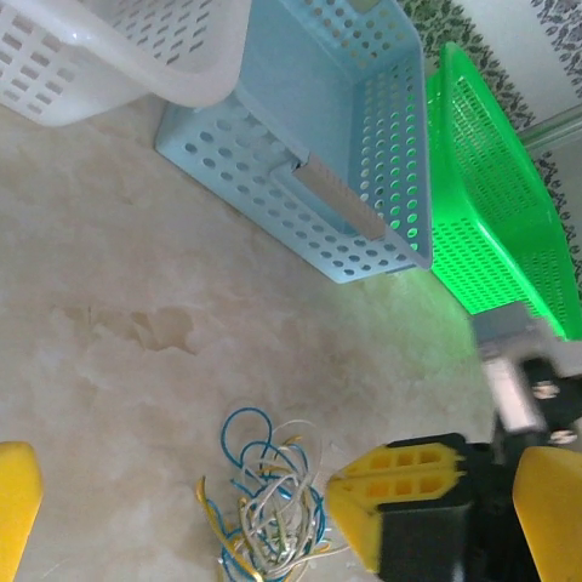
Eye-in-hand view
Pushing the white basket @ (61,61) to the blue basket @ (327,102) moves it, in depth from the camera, farther
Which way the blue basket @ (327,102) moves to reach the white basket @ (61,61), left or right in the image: left.
